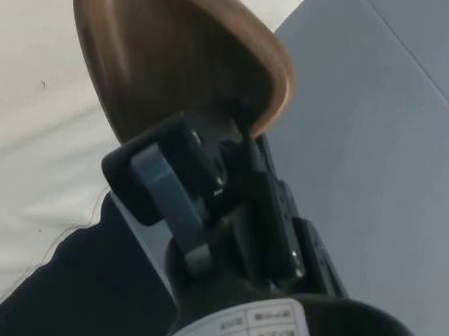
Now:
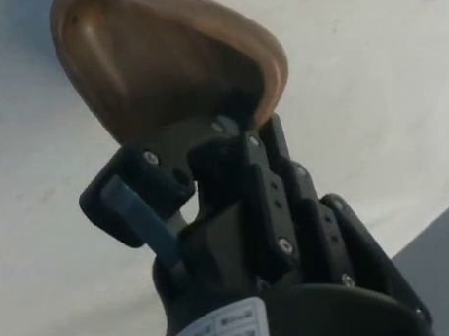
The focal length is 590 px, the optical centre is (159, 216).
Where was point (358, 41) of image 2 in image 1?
out of view
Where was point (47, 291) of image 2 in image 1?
out of view
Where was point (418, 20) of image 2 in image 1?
out of view
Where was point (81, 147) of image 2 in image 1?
out of view
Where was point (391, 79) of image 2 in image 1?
out of view
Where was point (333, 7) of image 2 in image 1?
out of view
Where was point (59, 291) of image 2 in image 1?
out of view
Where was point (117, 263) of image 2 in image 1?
out of view
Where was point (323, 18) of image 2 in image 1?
out of view
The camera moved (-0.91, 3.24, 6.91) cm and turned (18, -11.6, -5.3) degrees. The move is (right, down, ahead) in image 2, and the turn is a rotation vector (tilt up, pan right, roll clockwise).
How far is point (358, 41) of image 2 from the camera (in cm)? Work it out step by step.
Same point in image 1: out of view, so can't triangulate
Depth ≈ 35.8 cm
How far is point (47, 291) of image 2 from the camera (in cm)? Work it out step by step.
Same point in image 1: out of view, so can't triangulate
Depth ≈ 43.2 cm
